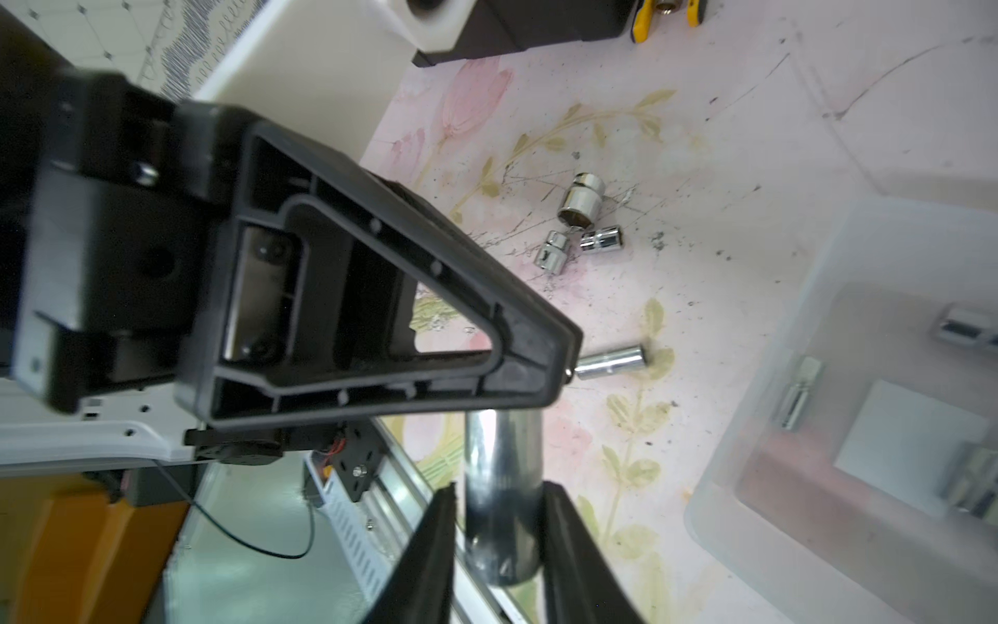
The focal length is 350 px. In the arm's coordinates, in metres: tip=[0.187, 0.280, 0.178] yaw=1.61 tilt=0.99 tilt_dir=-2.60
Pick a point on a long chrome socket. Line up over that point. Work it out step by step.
Long chrome socket: at (501, 466)
Where the gripper would land: (496, 504)
Gap right in the picture ≈ 0.012 m
Gap up in the picture ≈ 0.011 m
Picture right, in the arm's axes = (cos(yaw), sin(yaw)) = (cos(1.61), sin(1.61)) = (-0.039, 0.999)
Picture up, in the arm's axes = (-sin(yaw), cos(yaw)) = (-0.999, -0.039)
Move = gap right × picture right + gap up × picture up = 0.012 × (-0.039, 0.999) + 0.011 × (-0.999, -0.039) = (-0.011, 0.012) m
New position = tip + move = (0.187, 0.280) + (-0.011, 0.012) = (0.176, 0.292) m
Length of the move = √((-0.011)² + 0.012²) = 0.016 m
Lined up before the move (within 0.02 m)? 0.016 < 0.02, so yes
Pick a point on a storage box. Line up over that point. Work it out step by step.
Storage box: at (784, 377)
Where the gripper would land: (496, 504)
Gap right in the picture ≈ 0.076 m
Gap up in the picture ≈ 0.048 m
Picture right, in the arm's axes = (cos(yaw), sin(yaw)) = (cos(1.61), sin(1.61)) = (-0.039, 0.999)
Picture up, in the arm's axes = (-sin(yaw), cos(yaw)) = (-0.999, -0.039)
Move = gap right × picture right + gap up × picture up = 0.076 × (-0.039, 0.999) + 0.048 × (-0.999, -0.039) = (-0.051, 0.074) m
New position = tip + move = (0.187, 0.280) + (-0.051, 0.074) = (0.136, 0.354) m
Length of the move = √((-0.051)² + 0.074²) = 0.090 m
Lined up before the move (within 0.02 m)? 0.090 ≥ 0.02, so no
